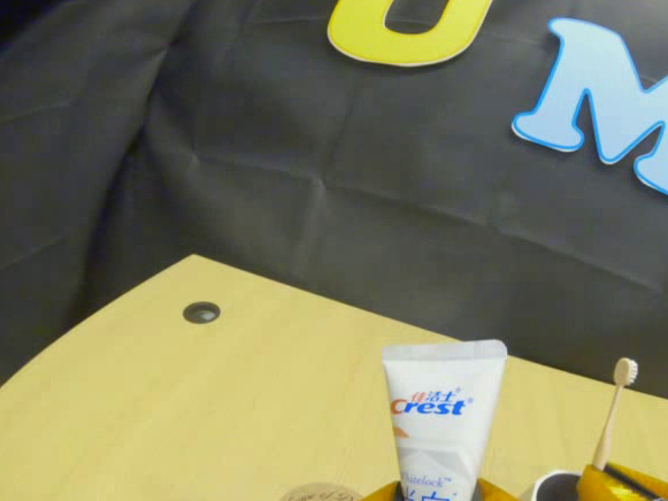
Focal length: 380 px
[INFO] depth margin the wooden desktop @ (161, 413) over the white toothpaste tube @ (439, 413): 28.5 cm.
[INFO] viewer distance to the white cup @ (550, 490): 20.9 cm.
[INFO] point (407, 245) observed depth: 72.9 cm.
